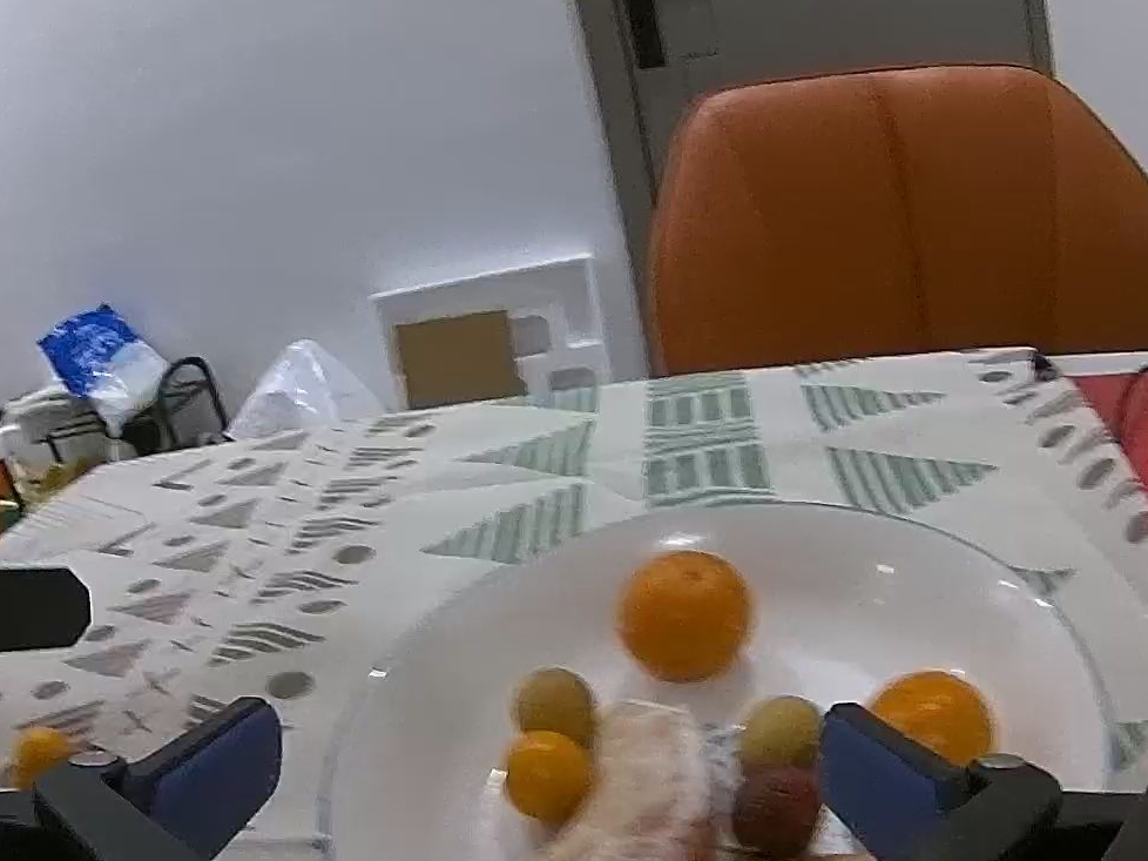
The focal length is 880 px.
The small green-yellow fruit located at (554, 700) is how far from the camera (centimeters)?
25.4 cm.

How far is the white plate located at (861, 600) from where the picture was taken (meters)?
0.266 m.

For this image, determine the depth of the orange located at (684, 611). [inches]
10.4 in.

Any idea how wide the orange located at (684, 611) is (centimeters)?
4.1 cm.

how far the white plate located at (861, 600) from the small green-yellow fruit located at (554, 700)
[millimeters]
102 mm.

